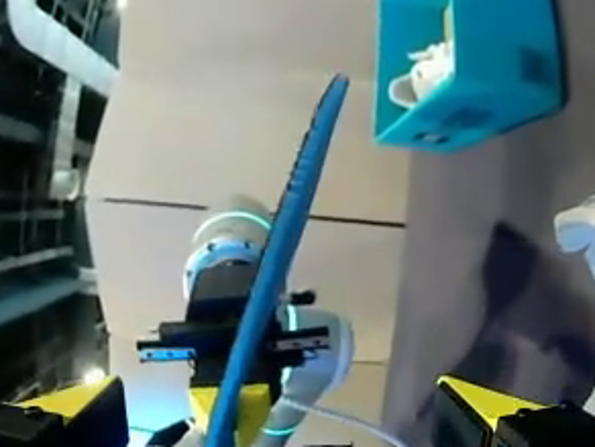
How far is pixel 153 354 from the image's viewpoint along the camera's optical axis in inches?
11.23

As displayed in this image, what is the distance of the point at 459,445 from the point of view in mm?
91

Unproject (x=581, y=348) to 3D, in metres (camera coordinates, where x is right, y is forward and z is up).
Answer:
(0.277, 0.337, -0.119)

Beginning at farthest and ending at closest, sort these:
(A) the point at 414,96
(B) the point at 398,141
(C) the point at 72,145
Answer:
1. (C) the point at 72,145
2. (B) the point at 398,141
3. (A) the point at 414,96

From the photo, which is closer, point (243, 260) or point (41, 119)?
point (243, 260)

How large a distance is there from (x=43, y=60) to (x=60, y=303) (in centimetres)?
403.3

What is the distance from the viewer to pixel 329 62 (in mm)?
1846

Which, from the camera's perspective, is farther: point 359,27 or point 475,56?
point 359,27

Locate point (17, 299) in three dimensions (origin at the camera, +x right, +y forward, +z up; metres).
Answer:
(-4.399, 5.645, -1.182)

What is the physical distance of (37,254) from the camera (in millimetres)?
6366

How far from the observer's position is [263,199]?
1759 mm

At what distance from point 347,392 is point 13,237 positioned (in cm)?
610.7

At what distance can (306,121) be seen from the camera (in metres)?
1.824

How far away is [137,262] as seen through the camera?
6.015 feet

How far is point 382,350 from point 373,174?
0.869 meters

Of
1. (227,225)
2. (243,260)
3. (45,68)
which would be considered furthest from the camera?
(45,68)

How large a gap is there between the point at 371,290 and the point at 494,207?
1370mm

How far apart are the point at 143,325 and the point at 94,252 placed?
0.450m

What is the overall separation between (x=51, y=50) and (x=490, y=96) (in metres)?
6.693

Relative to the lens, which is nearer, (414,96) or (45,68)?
(414,96)

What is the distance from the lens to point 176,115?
178.4 cm

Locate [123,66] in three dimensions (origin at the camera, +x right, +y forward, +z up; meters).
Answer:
(-0.821, 1.823, 0.749)

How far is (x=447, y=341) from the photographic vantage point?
2.210 ft
